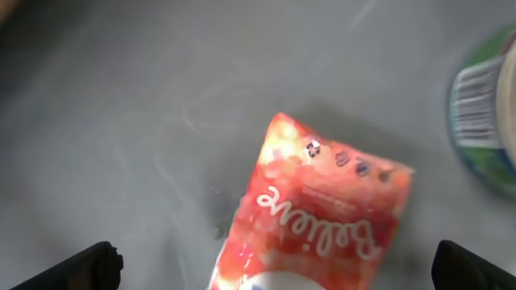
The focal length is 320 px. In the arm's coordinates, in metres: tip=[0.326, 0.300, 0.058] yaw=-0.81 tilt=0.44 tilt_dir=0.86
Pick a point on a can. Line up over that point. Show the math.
Can: pixel (488, 136)
Where the gripper would land: (274, 250)
Error right in the picture ≈ 0.073 m
Error up in the picture ≈ 0.038 m
Picture right, in the arm's axes = (cos(yaw), sin(yaw)) = (cos(-0.81), sin(-0.81)) = (0.689, -0.724)
Picture up, in the arm's axes = (-sin(yaw), cos(yaw)) = (0.724, 0.689)
Move = error right · picture right + error up · picture up = 0.073 · (0.689, -0.724) + 0.038 · (0.724, 0.689) = (0.078, -0.027) m
Goal = tip + move = (0.326, 0.300) + (0.078, -0.027) = (0.404, 0.273) m
Distance to move = √(0.078² + (-0.027)²) = 0.083 m
Lined up before moving (within 0.02 m)? 0.083 ≥ 0.02, so no
